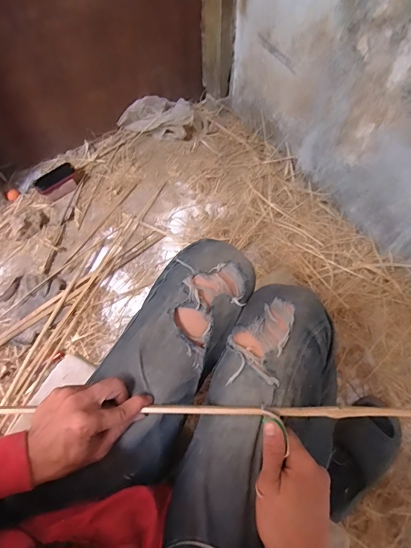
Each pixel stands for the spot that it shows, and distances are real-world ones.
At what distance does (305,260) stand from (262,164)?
14.31 inches

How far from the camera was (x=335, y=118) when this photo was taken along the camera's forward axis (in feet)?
2.96

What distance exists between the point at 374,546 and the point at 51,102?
1.42 m

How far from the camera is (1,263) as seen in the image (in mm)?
1028

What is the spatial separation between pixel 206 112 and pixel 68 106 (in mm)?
476

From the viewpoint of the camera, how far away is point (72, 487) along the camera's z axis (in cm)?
42.1

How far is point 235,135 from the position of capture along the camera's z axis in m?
1.25

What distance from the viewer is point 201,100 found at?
1.33m

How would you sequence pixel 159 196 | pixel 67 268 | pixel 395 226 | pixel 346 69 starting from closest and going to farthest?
pixel 346 69, pixel 395 226, pixel 67 268, pixel 159 196

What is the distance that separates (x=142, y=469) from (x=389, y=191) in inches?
32.35

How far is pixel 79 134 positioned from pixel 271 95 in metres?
0.66

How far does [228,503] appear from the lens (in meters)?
0.37

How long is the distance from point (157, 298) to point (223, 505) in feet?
0.82

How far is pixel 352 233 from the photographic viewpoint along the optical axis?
3.318 feet

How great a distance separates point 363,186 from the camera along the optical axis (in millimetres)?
934

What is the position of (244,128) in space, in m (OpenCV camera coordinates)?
(0.139, -0.522, 1.252)

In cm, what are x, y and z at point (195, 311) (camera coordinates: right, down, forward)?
(-1.2, 4.6, 43.5)

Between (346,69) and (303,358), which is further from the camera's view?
(346,69)

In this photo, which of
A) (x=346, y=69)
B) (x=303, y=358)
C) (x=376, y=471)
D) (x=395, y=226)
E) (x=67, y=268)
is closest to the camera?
(x=303, y=358)

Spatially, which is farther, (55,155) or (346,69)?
(55,155)

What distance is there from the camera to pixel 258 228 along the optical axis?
1.02 meters

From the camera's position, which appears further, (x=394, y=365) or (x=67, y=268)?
(x=67, y=268)

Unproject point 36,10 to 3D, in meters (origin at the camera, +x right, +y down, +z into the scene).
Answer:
(-0.437, -0.680, 0.900)
